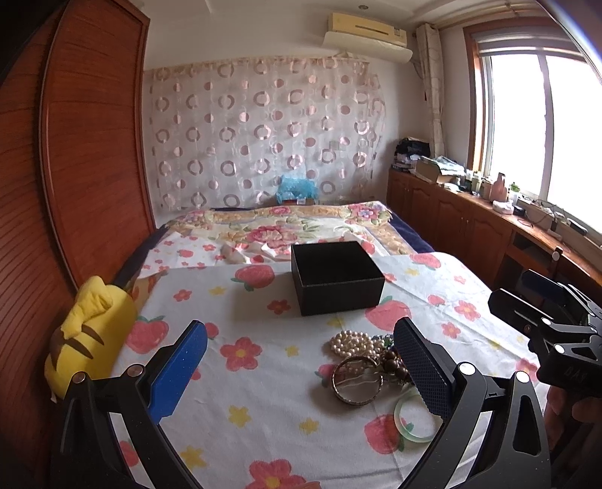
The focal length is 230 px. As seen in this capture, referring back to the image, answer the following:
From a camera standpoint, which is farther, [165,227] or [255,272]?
[165,227]

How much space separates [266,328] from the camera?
1.037ft

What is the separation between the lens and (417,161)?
5.725 ft

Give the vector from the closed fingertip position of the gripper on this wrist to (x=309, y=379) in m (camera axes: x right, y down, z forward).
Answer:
(0.011, 0.111, 0.115)

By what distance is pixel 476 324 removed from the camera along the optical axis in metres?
0.30

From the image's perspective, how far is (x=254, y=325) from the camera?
0.32 meters

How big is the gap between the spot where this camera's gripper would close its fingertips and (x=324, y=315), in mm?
222

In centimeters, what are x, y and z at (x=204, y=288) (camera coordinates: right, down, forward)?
(-17.4, 5.9, 39.2)

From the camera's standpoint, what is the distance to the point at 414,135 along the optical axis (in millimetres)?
2019

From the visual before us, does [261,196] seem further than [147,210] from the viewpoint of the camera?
Yes

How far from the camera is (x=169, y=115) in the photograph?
1.59 m

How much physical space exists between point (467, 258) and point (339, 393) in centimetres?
155.1

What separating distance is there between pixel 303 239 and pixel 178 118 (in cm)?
168.8

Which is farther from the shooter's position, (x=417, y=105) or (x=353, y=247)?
(x=417, y=105)

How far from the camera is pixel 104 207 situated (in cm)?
70.7

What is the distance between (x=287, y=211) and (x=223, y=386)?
52.54 inches

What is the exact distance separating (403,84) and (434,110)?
0.47 metres

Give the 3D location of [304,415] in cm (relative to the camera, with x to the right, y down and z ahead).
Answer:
(0.4, 16.9, 20.3)

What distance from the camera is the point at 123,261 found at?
0.86 metres

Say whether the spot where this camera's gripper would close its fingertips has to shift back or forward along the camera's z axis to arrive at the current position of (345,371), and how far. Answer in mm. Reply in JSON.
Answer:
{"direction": "forward", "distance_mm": 118}

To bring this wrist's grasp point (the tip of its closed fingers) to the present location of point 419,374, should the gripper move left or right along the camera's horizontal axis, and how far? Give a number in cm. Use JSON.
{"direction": "right", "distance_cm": 5.0}

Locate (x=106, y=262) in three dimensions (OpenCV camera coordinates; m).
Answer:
(-0.817, 0.029, 0.719)

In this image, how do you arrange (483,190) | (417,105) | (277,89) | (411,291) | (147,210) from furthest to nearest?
1. (417,105)
2. (277,89)
3. (483,190)
4. (147,210)
5. (411,291)

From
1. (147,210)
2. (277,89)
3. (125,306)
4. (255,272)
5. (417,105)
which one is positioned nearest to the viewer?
(255,272)

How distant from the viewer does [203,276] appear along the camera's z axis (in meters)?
0.42

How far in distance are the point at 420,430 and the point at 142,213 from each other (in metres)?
1.42

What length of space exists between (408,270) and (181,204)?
85.85 inches
